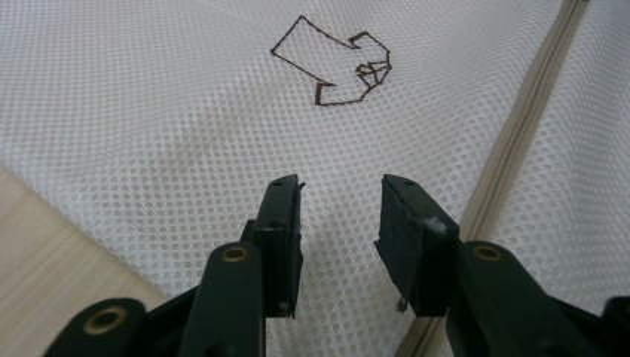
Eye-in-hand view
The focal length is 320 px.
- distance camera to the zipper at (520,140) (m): 0.154
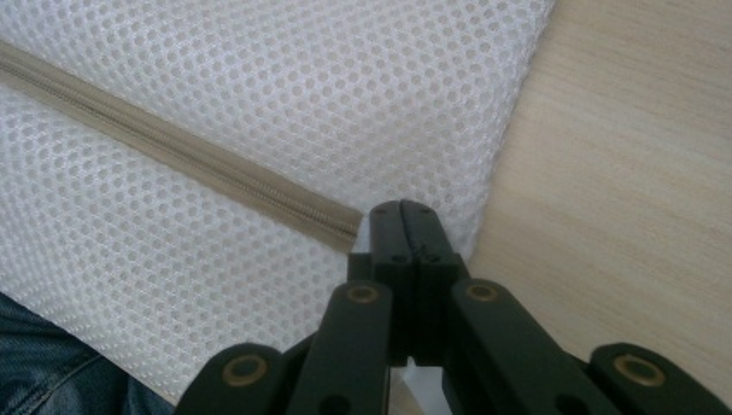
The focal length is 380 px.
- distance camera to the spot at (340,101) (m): 0.098
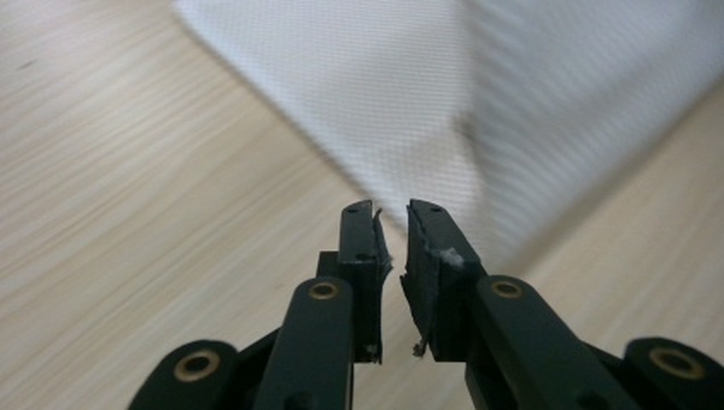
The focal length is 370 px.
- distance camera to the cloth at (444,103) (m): 0.199
